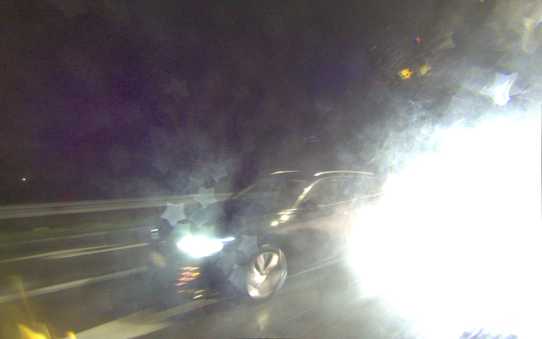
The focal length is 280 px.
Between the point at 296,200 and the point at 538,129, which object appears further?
the point at 538,129

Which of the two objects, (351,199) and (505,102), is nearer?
(351,199)

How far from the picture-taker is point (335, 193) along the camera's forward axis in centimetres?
433

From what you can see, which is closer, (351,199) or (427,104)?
(351,199)

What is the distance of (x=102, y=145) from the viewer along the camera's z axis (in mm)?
12712

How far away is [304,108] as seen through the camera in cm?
1654

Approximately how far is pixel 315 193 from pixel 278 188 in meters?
0.97

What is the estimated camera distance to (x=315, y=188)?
4.41 metres

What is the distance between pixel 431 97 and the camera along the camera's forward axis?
110ft

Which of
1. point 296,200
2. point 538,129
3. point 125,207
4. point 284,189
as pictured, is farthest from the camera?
point 538,129

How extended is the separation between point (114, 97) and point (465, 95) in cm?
3590

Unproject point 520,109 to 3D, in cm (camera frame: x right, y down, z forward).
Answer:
(4642, -1002, 5134)

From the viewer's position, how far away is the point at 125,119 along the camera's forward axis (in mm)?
11825

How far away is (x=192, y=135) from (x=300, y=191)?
9.95m

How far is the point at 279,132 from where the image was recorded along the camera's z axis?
66.6ft

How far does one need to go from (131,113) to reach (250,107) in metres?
6.35

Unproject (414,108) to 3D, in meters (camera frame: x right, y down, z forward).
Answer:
(18.75, -7.07, 35.80)

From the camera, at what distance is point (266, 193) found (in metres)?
4.09

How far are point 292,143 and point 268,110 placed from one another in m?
2.63

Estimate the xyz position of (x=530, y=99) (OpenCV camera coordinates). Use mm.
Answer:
(48010, -11651, 51155)

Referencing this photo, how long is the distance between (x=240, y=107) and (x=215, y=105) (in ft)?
9.44

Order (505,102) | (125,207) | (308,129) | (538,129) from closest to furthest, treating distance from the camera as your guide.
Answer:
(125,207)
(308,129)
(538,129)
(505,102)

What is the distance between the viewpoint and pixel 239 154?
681 inches
